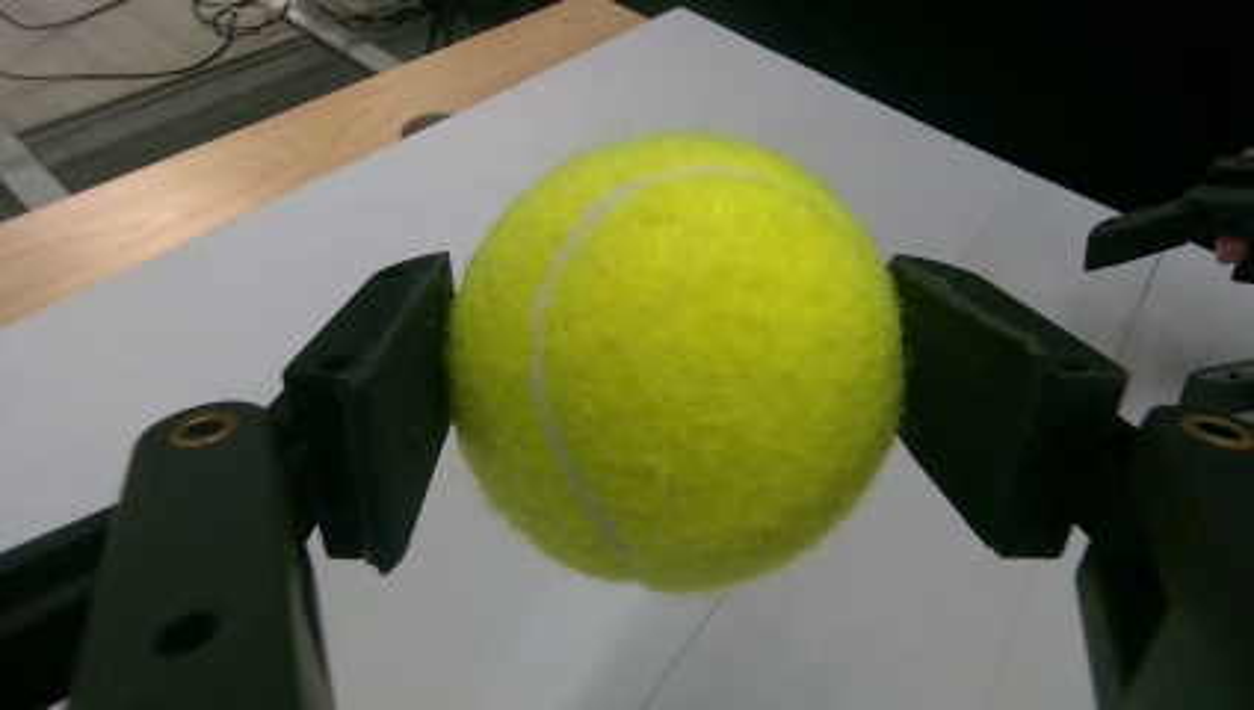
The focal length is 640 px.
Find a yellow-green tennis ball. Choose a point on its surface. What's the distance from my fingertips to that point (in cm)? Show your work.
Where the fingertips would meet: at (655, 327), depth ≈ 10.8 cm
Yellow-green tennis ball: at (678, 356), depth ≈ 8.0 cm
Ahead = object depth - fingertip depth = 8.0 - 10.8 = -2.8 cm
Right of the fingertips ≈ 0.2 cm
Down from the fingertips ≈ 0.5 cm
Total distance = sqrt(ahead^2 + right^2 + down^2) = sqrt((-2.8)^2 + 0.2^2 + 0.5^2) = 2.9 cm
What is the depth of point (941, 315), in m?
0.095
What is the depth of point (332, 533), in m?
0.082
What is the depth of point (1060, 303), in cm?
36.5
